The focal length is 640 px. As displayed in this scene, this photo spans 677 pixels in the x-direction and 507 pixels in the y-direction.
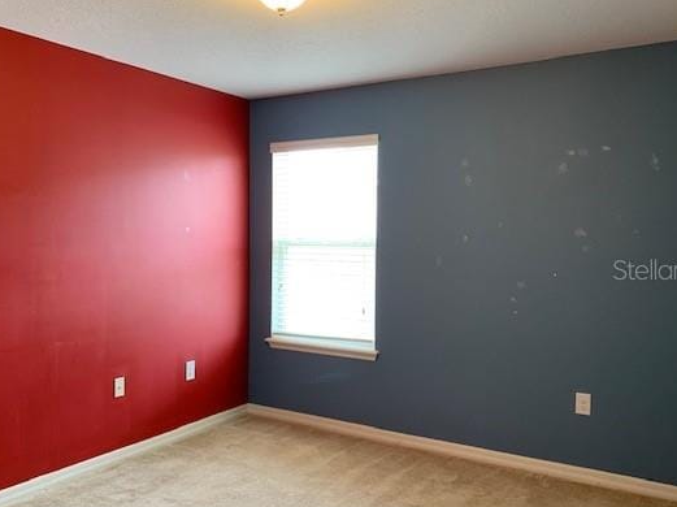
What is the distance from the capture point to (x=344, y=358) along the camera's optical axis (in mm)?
4206

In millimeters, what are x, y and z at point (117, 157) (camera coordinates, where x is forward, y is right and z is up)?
(3582, -1253, 541)

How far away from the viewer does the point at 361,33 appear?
3.06 m

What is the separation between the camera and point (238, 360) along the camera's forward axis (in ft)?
14.9

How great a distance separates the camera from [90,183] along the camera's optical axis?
343cm

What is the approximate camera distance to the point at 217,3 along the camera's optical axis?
2667mm

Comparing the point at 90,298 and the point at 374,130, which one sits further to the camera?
the point at 374,130

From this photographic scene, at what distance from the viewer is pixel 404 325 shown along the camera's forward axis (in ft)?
13.1

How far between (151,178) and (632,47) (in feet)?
8.95

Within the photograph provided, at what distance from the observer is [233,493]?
316 cm

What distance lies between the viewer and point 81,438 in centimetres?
339

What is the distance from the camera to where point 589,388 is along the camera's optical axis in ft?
11.3

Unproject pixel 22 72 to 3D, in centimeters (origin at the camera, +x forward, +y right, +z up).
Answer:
(308, -154, 89)

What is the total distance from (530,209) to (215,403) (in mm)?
2418

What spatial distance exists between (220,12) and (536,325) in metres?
2.31

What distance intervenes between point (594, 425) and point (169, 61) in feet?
10.0

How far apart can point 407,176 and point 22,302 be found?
2.29 metres

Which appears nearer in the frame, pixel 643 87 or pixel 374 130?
pixel 643 87

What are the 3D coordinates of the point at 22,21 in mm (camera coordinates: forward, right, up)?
(2897, -1448, 1063)

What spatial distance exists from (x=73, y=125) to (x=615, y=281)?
2.96 metres

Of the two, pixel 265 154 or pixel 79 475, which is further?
pixel 265 154
